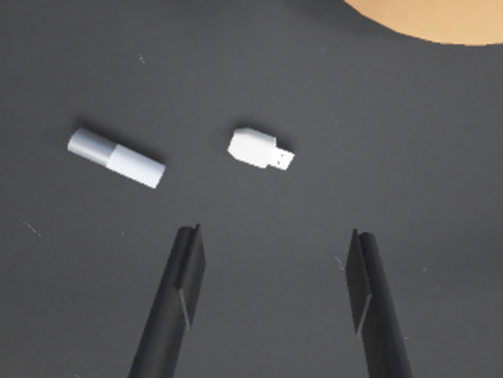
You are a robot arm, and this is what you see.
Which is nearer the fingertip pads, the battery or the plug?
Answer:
the plug
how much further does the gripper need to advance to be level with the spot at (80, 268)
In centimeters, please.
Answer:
9.3 cm
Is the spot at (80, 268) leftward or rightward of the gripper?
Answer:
left
